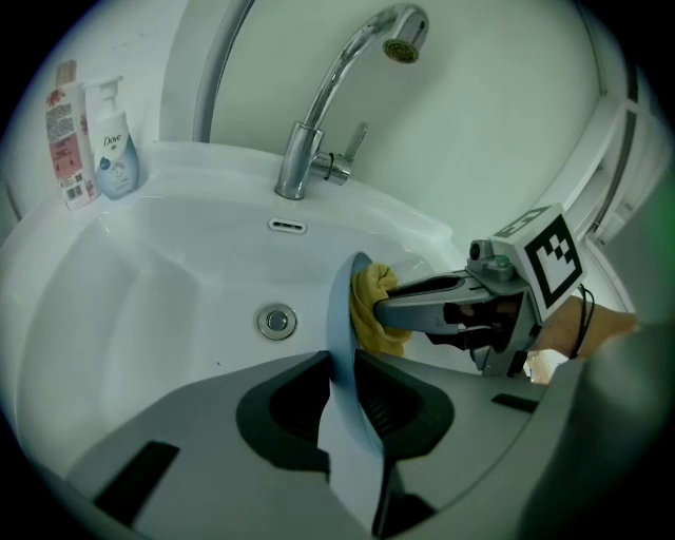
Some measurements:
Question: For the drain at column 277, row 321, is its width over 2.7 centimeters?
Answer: yep

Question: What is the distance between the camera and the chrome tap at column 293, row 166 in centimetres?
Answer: 19.3 centimeters

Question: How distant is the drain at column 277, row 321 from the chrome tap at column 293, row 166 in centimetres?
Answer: 23.7 centimeters

